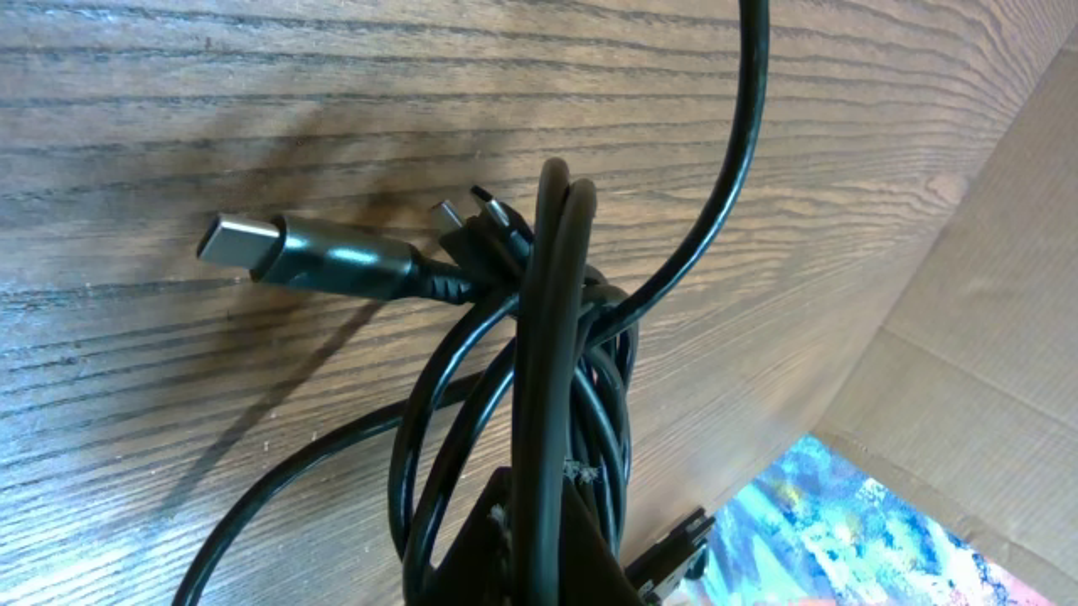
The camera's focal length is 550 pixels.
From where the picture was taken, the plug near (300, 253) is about 4.1 in away.
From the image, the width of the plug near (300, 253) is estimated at 0.5 in.
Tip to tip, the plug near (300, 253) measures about 2.1 in.
